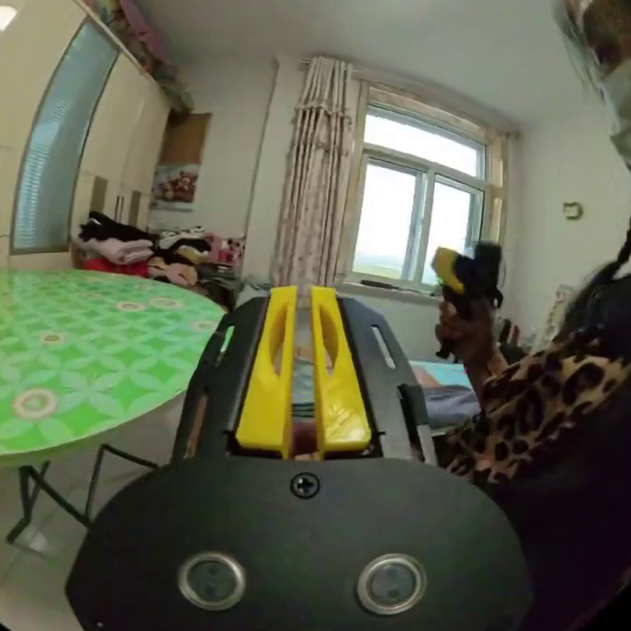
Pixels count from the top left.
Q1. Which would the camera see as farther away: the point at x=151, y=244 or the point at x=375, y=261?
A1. the point at x=375, y=261

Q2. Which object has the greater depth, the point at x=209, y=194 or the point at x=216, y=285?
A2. the point at x=209, y=194

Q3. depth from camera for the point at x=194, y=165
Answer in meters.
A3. approx. 2.41 metres

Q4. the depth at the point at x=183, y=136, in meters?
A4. approx. 2.30 metres

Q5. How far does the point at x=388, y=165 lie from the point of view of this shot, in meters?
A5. approx. 2.82 metres

